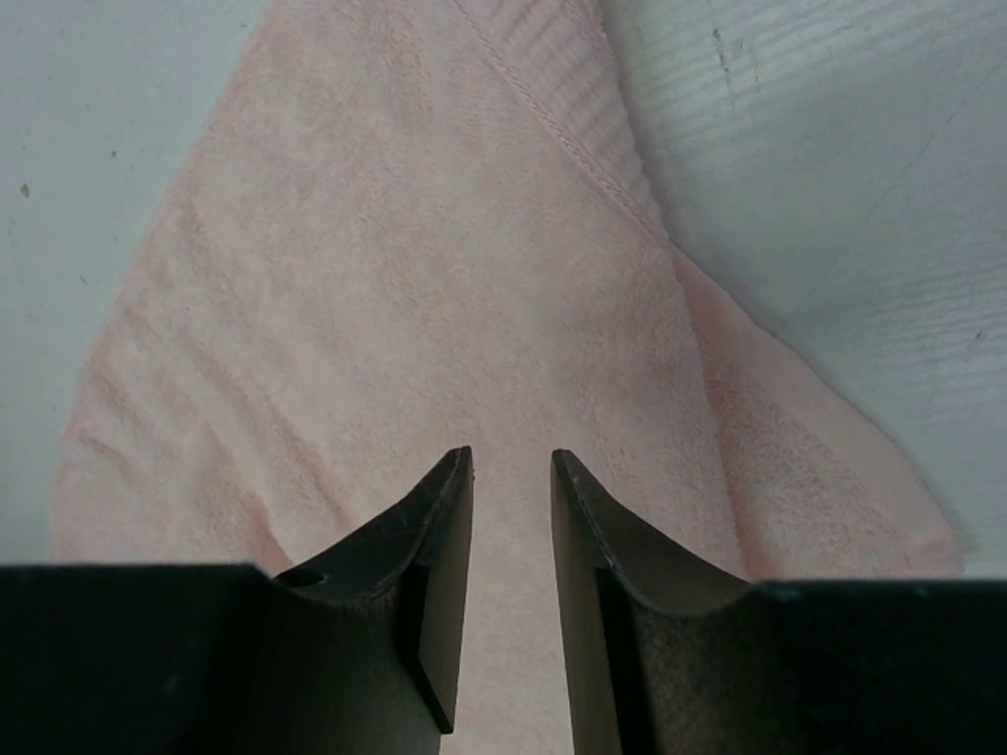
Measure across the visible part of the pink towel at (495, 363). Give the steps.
Physical size ≈ 30.0 cm
Endpoints: (167, 199), (913, 573)
Size in pixels = sqrt((913 - 167)^2 + (573 - 199)^2) = 835 px
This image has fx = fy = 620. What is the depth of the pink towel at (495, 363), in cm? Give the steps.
Depth = focal length * physical size / size in pixels = 620 * 30.0 / 835 = 22.3 cm
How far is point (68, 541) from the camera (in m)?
0.403
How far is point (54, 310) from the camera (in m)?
0.314
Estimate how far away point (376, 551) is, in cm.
8.4
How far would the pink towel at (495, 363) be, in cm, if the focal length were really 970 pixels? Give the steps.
Depth = focal length * physical size / size in pixels = 970 * 30.0 / 835 = 34.9 cm
